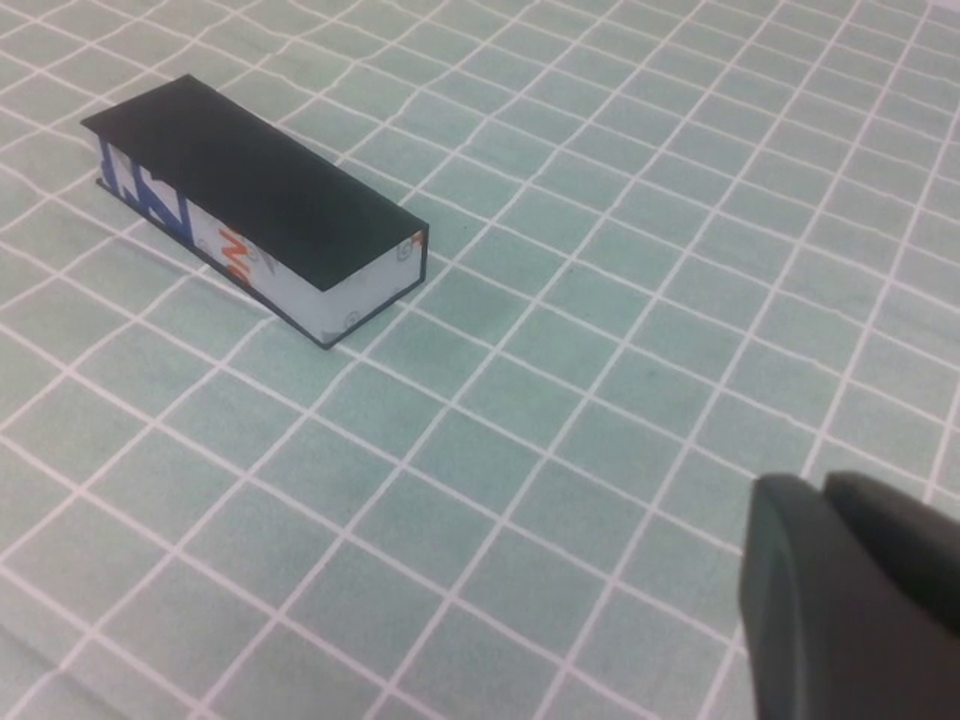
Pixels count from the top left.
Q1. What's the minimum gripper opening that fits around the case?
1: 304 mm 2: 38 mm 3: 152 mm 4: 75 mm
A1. 4

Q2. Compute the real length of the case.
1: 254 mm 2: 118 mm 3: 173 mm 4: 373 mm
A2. 3

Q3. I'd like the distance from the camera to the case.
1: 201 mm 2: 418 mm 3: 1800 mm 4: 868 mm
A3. 2

